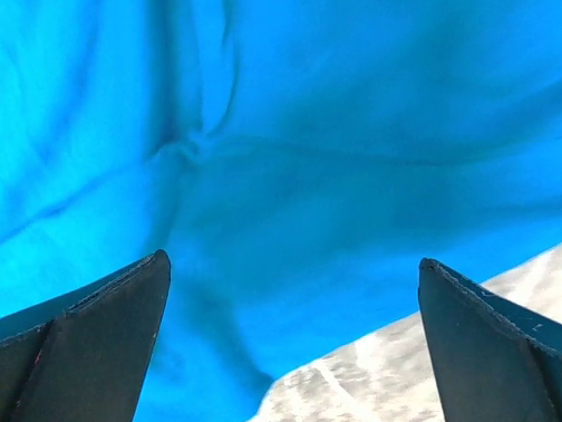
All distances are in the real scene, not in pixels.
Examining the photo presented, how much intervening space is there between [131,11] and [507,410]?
0.501ft

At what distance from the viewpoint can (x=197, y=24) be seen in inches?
5.85

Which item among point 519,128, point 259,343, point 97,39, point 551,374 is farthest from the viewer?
point 259,343

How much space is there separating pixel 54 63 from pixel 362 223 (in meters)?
0.124

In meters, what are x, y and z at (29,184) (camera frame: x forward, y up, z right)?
(0.161, 0.009, -0.090)

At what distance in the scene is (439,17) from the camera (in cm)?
15.3

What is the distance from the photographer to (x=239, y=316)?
18.7 centimetres

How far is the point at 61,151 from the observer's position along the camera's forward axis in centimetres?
15.8

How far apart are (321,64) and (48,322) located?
11.7cm

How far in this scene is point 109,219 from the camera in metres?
0.168

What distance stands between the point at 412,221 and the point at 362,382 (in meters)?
0.087

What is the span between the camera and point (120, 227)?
0.170 m

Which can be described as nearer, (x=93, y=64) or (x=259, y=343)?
(x=93, y=64)

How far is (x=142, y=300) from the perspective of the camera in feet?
0.426

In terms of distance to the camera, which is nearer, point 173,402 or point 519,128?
point 519,128

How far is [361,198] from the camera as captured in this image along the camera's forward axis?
6.81 inches

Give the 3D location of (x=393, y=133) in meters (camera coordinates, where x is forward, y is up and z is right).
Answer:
(0.165, 0.030, 0.043)

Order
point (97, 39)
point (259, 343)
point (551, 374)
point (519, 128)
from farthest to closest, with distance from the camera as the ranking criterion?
point (259, 343) > point (519, 128) > point (97, 39) > point (551, 374)

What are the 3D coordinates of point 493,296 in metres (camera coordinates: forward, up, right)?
(0.103, -0.021, 0.052)

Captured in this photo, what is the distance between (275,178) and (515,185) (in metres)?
0.100

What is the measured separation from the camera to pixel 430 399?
0.715 feet
